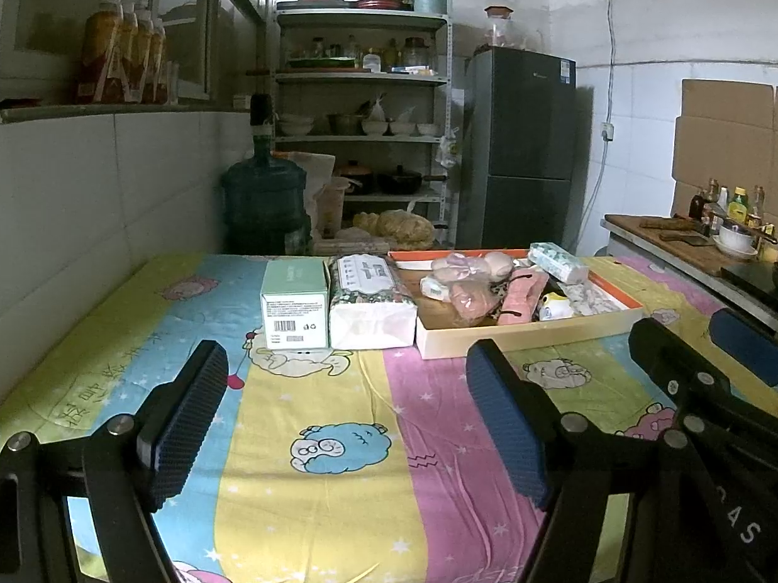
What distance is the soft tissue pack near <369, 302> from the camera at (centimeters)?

about 36.5 centimeters

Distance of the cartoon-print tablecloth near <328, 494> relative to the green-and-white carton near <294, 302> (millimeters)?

about 188 millimeters

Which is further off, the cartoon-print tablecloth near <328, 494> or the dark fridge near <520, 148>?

the dark fridge

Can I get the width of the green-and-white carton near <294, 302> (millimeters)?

about 66 millimeters

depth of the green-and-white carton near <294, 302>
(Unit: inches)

about 14.3 inches

